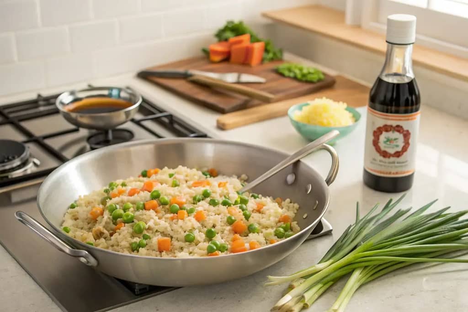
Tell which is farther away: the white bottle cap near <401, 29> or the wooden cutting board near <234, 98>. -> That's the wooden cutting board.
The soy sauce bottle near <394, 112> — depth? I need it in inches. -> The camera is 48.8 in from the soy sauce bottle near <394, 112>.
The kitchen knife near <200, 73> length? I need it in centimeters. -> close to 22.4 cm
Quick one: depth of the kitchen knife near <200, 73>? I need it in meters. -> The camera is 1.668 m from the kitchen knife near <200, 73>.
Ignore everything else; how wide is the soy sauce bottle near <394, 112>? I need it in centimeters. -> It's about 6.7 cm across.
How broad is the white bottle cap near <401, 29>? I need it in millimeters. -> I'd put it at 38 mm.
